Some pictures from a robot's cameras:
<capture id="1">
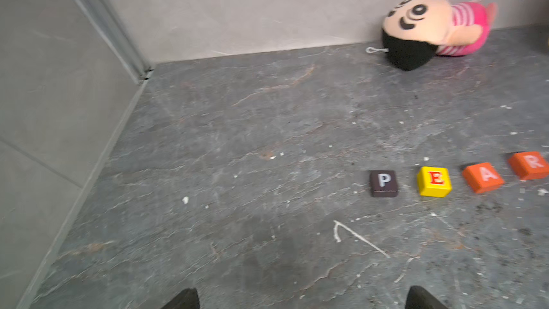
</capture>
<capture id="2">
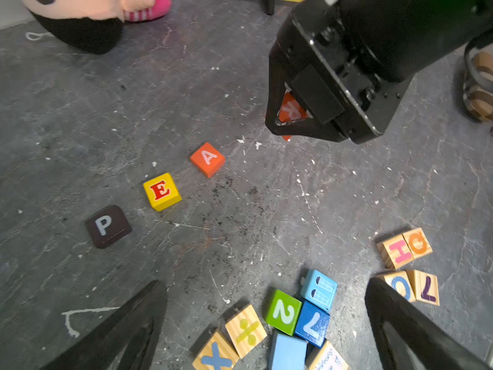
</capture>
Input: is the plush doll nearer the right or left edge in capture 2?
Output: left
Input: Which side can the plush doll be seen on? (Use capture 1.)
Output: right
